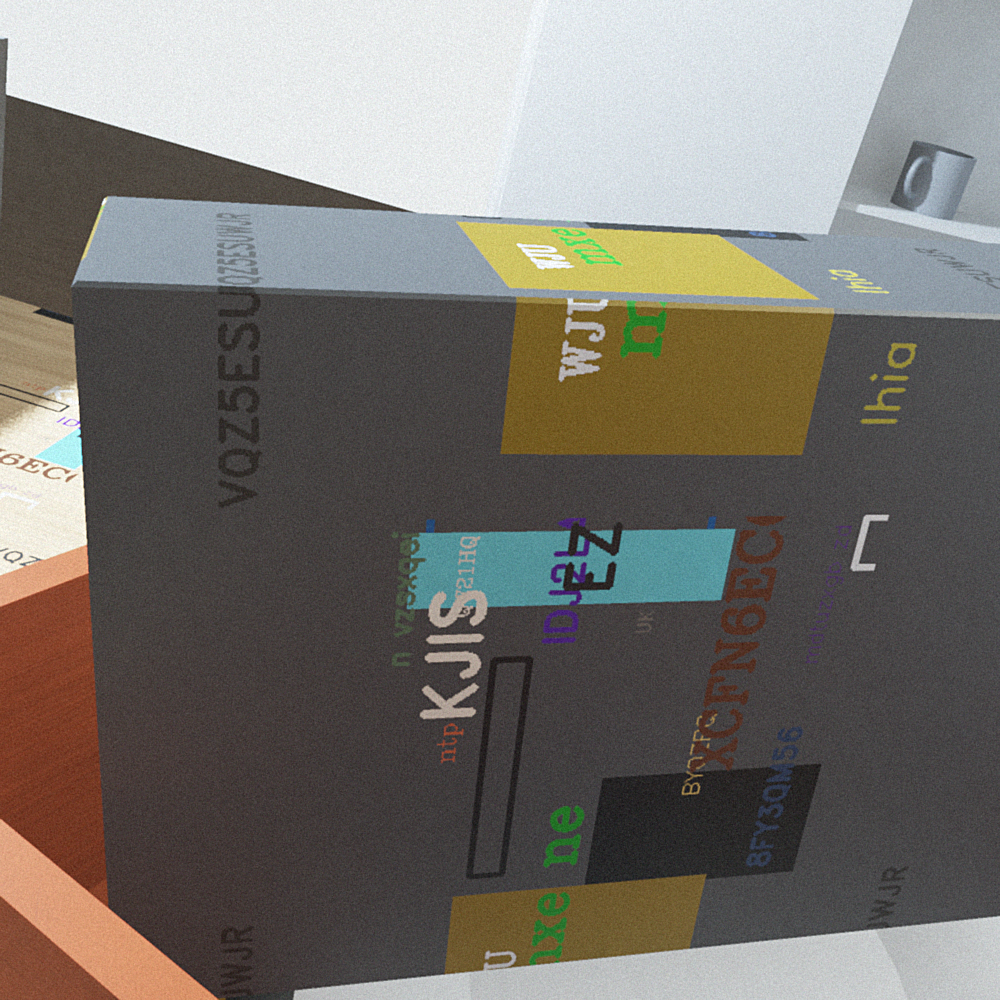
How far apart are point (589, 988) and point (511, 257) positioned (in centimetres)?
18.2

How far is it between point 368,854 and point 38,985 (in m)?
0.065

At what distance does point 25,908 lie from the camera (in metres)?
0.198

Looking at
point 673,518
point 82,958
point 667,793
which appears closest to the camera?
point 82,958

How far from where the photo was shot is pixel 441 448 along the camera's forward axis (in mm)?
200

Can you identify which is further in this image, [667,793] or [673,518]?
[667,793]

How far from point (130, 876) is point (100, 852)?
0.132m

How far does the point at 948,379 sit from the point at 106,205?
0.532ft

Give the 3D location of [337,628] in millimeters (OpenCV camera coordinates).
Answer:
(-30, 23, 212)

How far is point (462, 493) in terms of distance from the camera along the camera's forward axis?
0.205 meters

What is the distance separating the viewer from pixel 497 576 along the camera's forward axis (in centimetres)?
21.4

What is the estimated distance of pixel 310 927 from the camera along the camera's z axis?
0.242 m

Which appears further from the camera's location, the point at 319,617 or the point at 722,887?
the point at 722,887

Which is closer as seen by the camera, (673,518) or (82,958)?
(82,958)

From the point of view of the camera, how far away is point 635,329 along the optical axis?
0.199m

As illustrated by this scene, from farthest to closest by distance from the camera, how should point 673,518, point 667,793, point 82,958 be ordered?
point 667,793 → point 673,518 → point 82,958

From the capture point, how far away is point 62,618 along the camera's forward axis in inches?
11.36

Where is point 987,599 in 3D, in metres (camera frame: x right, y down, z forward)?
(0.102, 0.021, 0.243)

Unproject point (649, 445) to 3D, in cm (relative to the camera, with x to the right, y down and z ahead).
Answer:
(2.7, -1.0, 20.9)

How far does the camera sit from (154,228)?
20.9 cm

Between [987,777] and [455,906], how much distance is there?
0.410 ft

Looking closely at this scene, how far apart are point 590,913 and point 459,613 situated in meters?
0.087

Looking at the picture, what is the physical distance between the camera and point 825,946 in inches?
12.08
